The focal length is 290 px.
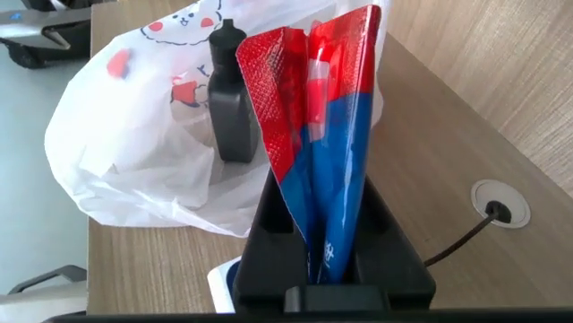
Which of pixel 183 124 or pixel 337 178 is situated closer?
pixel 337 178

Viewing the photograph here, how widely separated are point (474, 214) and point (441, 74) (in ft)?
0.72

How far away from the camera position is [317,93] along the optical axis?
0.08 meters

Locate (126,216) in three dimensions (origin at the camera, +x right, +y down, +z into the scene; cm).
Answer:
(-13.8, 4.8, 25.0)

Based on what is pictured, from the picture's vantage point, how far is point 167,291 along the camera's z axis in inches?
9.09

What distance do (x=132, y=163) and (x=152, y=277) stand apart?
0.324ft

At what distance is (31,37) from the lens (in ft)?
4.16

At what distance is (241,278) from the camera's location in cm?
7.2

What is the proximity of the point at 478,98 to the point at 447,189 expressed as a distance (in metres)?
0.14

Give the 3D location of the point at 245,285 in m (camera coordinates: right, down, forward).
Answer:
(-0.010, 0.030, 0.070)

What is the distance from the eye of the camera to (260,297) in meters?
0.07

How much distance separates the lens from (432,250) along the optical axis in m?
0.26

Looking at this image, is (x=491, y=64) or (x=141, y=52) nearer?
(x=141, y=52)

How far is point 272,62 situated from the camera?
0.08 metres

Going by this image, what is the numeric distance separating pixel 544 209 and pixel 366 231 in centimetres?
31.6

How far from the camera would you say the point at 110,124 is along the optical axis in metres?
0.25

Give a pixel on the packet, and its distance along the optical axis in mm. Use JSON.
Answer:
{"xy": [322, 152], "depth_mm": 77}

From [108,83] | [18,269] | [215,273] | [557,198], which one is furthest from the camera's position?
[18,269]

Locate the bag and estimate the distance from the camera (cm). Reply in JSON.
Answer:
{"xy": [125, 135], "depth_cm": 26.9}
